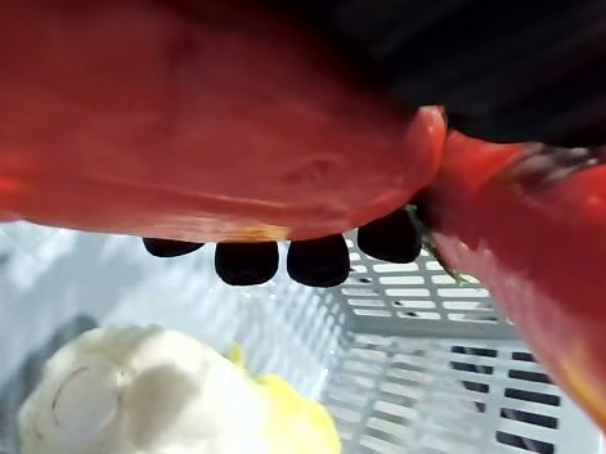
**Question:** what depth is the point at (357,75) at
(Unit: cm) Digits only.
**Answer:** 7.3

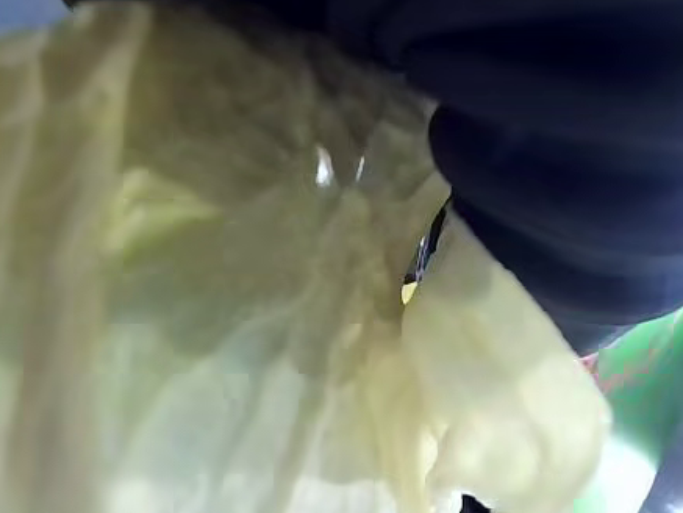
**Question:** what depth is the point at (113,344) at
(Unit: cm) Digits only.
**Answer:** 9.0

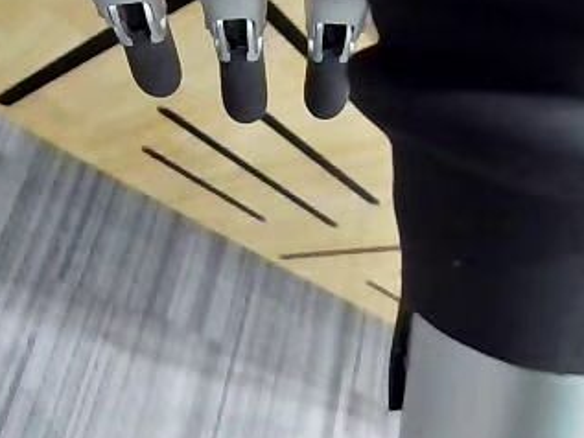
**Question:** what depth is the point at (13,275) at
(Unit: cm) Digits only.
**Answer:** 72.0

